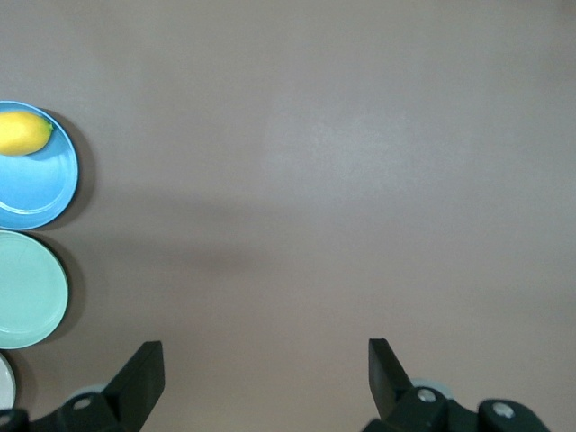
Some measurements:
How distant is the blue plate at column 37, row 189 from the lemon at column 23, row 134, in inches? Just the number.
Answer: 3.9
When you look at this picture and think about how far things are from the camera, which would you say is nearer, the lemon at column 23, row 134 or the surface at column 499, row 281?
Answer: lemon at column 23, row 134
Give an estimate of the distance between the surface at column 499, row 281 and the surface at column 506, row 76. (Unit: inches) Just the number.
Answer: 13.3
What distance separates the blue plate at column 37, row 189 from the camera, in inches? Just the number.
Answer: 22.0
What's the distance from my viewpoint to the surface at column 183, row 108, in inches? Just the number.
Answer: 21.8
What is the depth value of the surface at column 506, row 76, in inches? Just the number.
Answer: 21.7
What depth does the camera see the surface at column 382, row 157 at, in inches? Just the number.
Answer: 22.3
